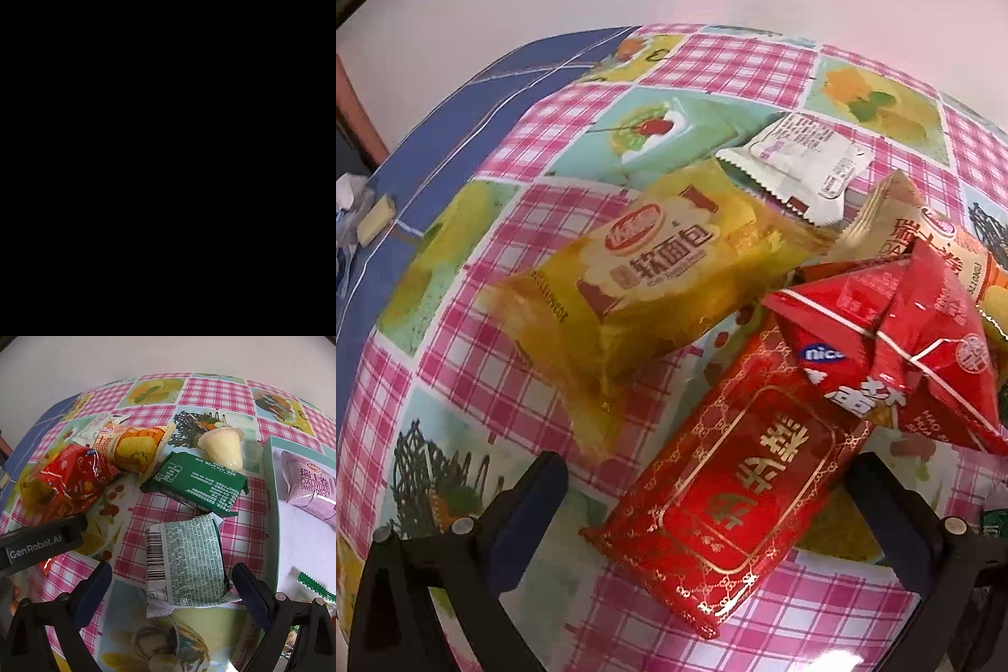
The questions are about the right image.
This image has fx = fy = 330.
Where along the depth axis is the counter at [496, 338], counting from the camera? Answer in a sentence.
The range from the camera to the counter at [496, 338] is 5.2 inches.

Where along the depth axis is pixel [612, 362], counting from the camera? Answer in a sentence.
The range from the camera to pixel [612, 362] is 3.3 inches.

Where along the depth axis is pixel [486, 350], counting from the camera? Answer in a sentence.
The range from the camera to pixel [486, 350] is 5.1 inches.

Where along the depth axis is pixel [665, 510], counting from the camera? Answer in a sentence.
The range from the camera to pixel [665, 510] is 3.5 inches.

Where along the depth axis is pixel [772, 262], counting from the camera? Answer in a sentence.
The range from the camera to pixel [772, 262] is 3.8 inches.

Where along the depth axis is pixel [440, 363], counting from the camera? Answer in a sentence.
The range from the camera to pixel [440, 363] is 5.1 inches.

